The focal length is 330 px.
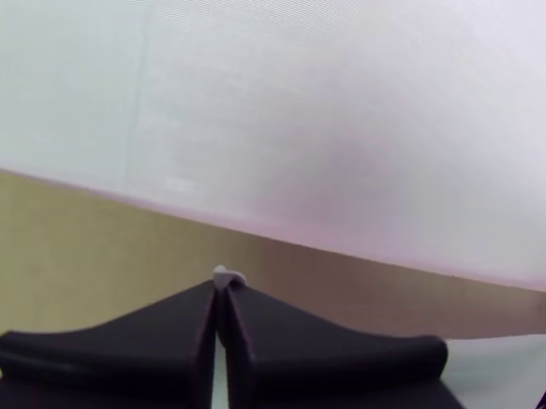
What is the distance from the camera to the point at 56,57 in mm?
169

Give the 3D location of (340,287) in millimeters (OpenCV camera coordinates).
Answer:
(60, 72, 275)

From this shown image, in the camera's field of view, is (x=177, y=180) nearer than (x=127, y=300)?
No

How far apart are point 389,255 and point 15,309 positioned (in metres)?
0.335

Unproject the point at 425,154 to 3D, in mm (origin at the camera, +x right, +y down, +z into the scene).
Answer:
(128, -40, 246)

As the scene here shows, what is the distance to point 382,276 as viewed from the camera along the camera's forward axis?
30.3 cm

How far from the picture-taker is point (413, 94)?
21.3 centimetres

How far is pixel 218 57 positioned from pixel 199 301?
16.3 centimetres

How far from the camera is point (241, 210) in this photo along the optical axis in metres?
0.267

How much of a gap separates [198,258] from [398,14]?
228 millimetres

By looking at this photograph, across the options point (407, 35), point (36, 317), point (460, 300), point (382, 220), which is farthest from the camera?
point (460, 300)

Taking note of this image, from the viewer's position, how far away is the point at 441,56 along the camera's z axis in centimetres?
19.6

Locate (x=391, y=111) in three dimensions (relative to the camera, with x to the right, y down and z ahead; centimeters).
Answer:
(8.9, -6.7, 22.1)

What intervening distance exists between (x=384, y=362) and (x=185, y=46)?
0.199 metres

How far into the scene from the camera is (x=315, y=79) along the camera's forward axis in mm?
203

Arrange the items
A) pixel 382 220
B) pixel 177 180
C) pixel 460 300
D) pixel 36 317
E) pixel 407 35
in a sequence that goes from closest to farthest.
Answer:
pixel 36 317
pixel 407 35
pixel 177 180
pixel 382 220
pixel 460 300

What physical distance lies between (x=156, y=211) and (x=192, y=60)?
0.122 m

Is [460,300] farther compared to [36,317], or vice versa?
[460,300]

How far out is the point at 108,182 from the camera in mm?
239

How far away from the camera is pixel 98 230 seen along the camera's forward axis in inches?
8.51

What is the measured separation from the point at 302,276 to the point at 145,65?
201mm

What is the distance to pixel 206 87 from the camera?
0.200m
